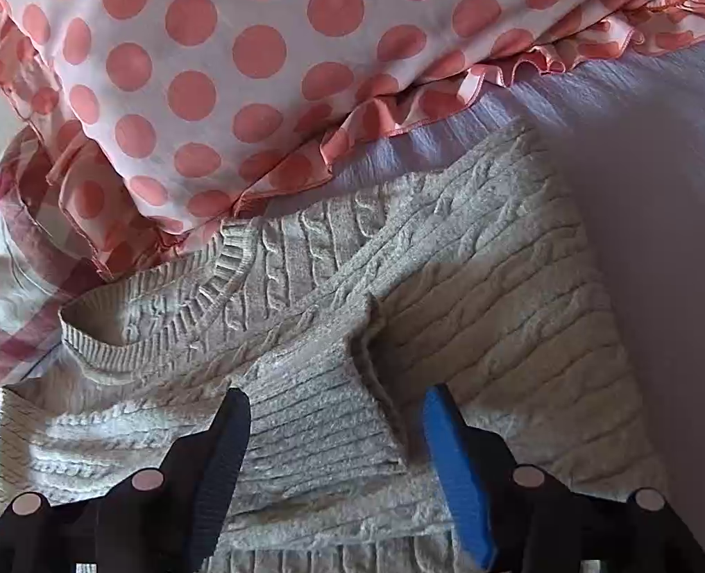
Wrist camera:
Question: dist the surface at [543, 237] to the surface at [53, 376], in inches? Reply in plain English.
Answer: The actual distance between the surface at [543, 237] and the surface at [53, 376] is close to 15.7 inches.

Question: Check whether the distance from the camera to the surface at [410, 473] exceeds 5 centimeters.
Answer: Yes.

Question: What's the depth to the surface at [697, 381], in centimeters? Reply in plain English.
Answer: In camera coordinates, the surface at [697, 381] has a depth of 10.3 centimeters.

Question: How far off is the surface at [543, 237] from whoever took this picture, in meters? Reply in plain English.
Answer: From the lens, the surface at [543, 237] is about 0.132 meters away.

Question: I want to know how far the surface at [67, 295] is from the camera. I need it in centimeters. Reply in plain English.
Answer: Measured from the camera, the surface at [67, 295] is 29.2 centimeters away.

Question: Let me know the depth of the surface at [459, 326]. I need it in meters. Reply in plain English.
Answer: The surface at [459, 326] lies at roughly 0.136 meters from the camera.

